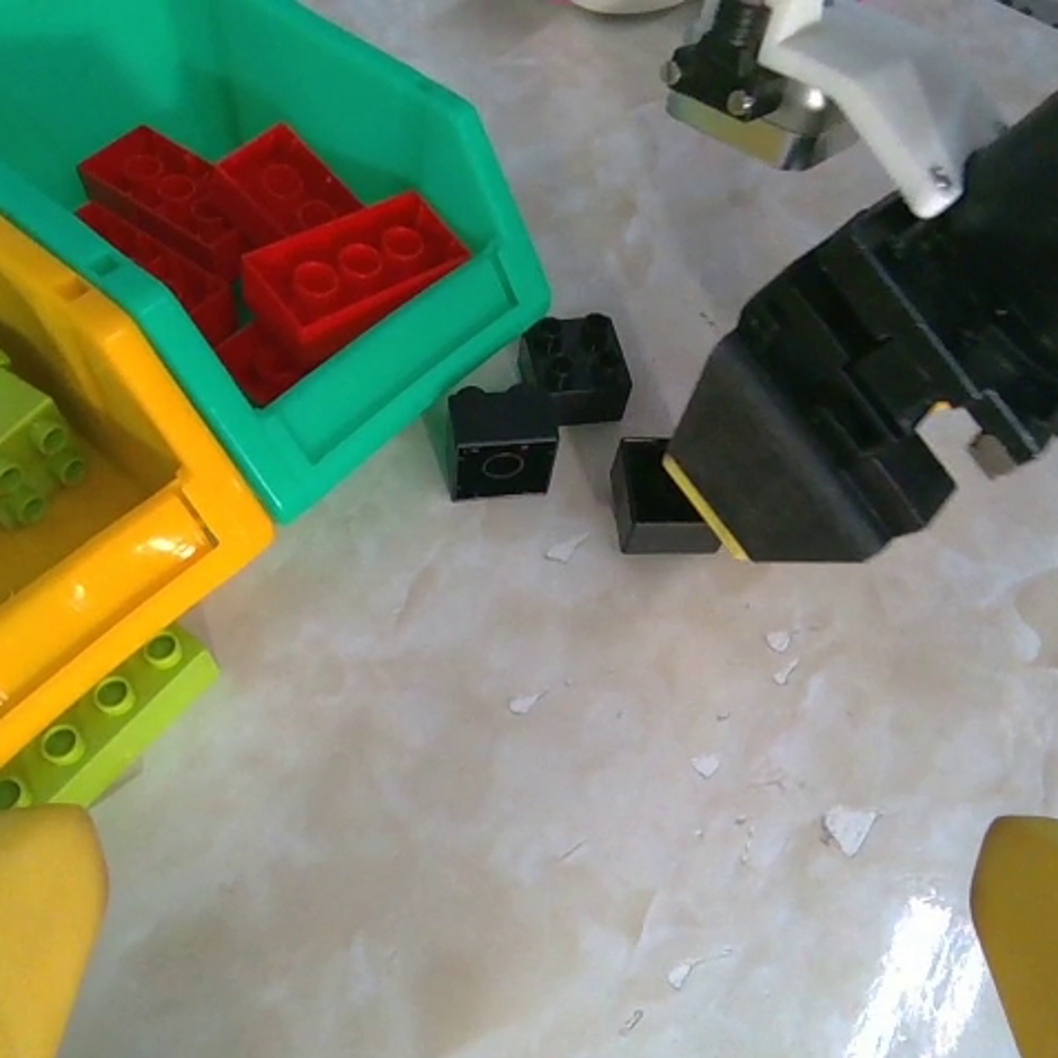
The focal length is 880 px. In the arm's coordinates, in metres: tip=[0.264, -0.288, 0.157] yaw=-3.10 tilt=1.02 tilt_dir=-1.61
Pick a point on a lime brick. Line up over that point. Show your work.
Lime brick: at (92, 721)
Where the gripper would land: (464, 985)
Error right in the image ~ -0.097 m
Error up in the image ~ 0.056 m
Image right, in the arm's axes = (cos(yaw), sin(yaw)) = (cos(-3.10), sin(-3.10)) = (-0.999, -0.042)
Image up, in the arm's axes = (-sin(yaw), cos(yaw)) = (0.042, -0.999)
Move = error right * image right + error up * image up = -0.097 * (-0.999, -0.042) + 0.056 * (0.042, -0.999) = (0.099, -0.052) m
Goal = tip + move = (0.264, -0.288) + (0.099, -0.052) = (0.363, -0.340) m
Distance to move = sqrt(0.099**2 + (-0.052)**2) = 0.112 m
Lined up already (within 0.02 m)? 0.112 >= 0.02, so no
